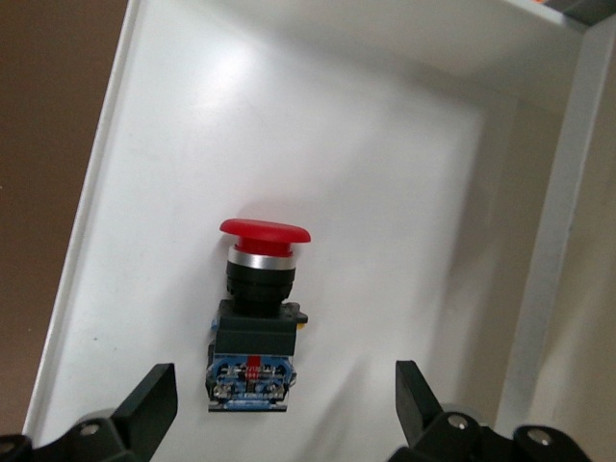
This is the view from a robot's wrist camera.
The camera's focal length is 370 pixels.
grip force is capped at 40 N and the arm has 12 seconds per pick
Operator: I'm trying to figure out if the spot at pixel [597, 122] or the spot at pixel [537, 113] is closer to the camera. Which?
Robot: The spot at pixel [597, 122]
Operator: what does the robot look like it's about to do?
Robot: pick up the push button
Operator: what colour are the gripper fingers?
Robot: black
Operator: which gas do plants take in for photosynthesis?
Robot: carbon dioxide
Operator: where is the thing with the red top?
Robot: it's lying in a white bin or tray.
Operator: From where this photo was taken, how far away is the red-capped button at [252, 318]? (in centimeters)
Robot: 14.9 cm
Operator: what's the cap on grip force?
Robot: 40 N
